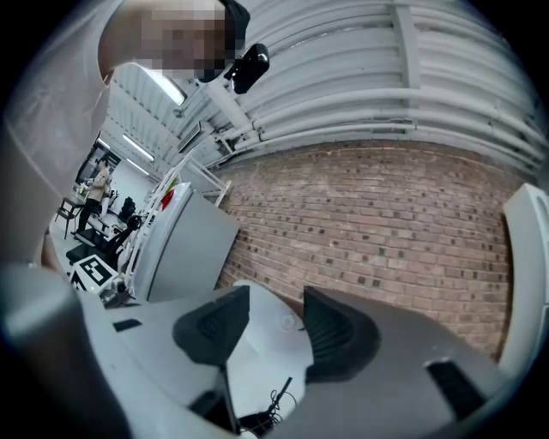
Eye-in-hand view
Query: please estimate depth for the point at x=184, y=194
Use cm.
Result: That's 68.6 cm.
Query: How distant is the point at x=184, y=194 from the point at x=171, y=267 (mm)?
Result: Approximately 464 mm.
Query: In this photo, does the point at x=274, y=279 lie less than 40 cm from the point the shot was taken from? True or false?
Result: false
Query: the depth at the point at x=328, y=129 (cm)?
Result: Its depth is about 100.8 cm.
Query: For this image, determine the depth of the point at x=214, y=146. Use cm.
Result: Its depth is about 183.5 cm.
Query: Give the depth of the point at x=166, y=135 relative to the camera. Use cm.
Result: The point at x=166, y=135 sits about 214.7 cm away.
